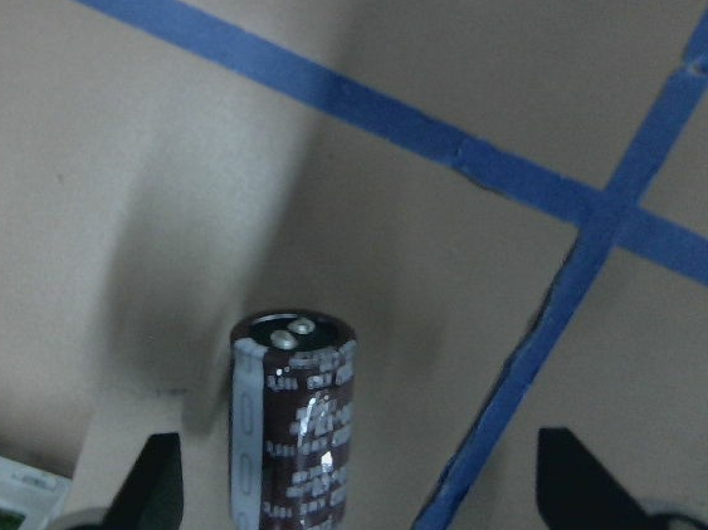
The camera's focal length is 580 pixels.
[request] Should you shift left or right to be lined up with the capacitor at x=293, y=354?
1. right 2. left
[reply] 2
